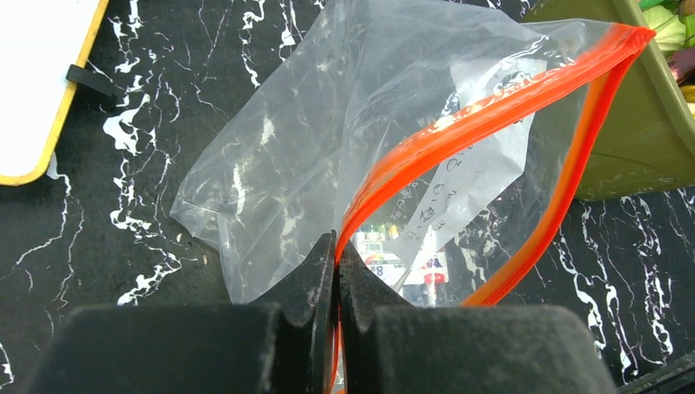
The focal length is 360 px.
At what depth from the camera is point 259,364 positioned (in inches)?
1.46

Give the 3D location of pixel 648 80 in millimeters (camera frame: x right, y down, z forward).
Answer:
(256, -99, 291)

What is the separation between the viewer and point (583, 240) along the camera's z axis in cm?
44.0

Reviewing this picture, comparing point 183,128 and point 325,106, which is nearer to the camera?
point 183,128

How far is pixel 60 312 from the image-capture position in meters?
0.261

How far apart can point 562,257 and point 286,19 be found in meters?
0.421

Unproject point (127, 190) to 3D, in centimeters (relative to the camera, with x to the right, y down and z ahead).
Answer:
(-17.9, -0.8, 29.4)

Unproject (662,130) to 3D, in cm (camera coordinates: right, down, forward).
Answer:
(27.0, -5.9, 29.4)

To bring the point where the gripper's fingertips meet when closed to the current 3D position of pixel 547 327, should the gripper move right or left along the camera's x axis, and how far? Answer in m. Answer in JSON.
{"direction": "right", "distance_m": 0.022}

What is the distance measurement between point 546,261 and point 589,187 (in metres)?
0.096

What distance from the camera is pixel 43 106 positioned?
25.8 centimetres

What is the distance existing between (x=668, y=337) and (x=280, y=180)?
1.716ft

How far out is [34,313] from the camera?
25.6 centimetres

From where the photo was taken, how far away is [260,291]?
12.13 inches

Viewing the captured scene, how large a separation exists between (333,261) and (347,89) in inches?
7.34

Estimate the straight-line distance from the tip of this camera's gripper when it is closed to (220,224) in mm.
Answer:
192

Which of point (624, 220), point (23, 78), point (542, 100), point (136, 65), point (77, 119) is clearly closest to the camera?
point (542, 100)

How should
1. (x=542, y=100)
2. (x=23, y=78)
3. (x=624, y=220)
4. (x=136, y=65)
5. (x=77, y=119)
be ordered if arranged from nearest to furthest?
(x=542, y=100)
(x=23, y=78)
(x=77, y=119)
(x=136, y=65)
(x=624, y=220)

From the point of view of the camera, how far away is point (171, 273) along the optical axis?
29.0cm

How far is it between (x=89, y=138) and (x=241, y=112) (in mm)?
128

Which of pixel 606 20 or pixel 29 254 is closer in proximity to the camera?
pixel 29 254

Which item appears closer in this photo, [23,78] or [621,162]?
[23,78]

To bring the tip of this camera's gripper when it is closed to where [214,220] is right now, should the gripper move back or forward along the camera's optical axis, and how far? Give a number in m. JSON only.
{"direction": "forward", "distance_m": 0.161}

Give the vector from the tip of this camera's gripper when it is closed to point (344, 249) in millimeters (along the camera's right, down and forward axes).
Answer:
(3, -2, -25)

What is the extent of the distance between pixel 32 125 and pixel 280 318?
30.8 cm

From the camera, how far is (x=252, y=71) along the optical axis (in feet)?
1.161

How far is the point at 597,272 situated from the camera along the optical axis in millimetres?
434
